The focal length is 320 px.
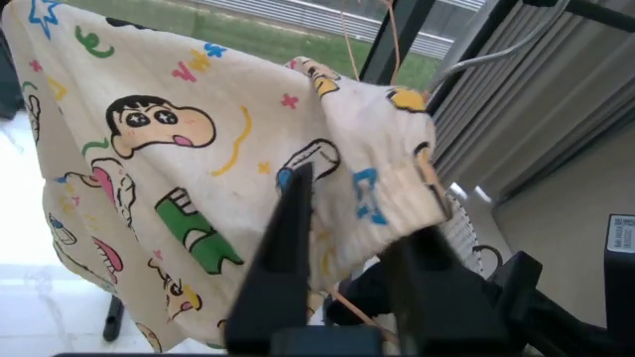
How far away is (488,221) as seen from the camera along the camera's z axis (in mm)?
1803

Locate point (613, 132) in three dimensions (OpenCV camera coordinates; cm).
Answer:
(134.8, -20.8, 143.8)

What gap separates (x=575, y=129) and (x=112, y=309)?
81.12 inches

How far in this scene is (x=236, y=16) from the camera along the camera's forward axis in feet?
4.113

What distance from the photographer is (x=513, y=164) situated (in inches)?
69.24

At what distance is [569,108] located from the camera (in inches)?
56.86

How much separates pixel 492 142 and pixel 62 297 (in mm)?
1943

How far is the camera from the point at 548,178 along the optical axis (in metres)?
1.681

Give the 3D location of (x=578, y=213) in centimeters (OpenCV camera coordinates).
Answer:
(126.7, 16.9, 152.8)

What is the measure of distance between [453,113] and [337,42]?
0.602 metres

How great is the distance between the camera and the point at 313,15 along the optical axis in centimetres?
126.3

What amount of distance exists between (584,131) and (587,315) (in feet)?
2.762

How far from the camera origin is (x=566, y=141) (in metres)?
1.569

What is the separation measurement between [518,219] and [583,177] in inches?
15.26

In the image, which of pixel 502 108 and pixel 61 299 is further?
pixel 502 108

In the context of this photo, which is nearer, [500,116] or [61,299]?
[61,299]

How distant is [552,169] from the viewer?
1.662 m

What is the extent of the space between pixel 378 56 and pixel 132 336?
1.373 metres

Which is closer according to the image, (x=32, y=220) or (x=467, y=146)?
(x=32, y=220)

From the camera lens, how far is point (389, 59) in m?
1.276

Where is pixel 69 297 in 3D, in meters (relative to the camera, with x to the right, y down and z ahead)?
(-0.812, 0.394, 1.062)
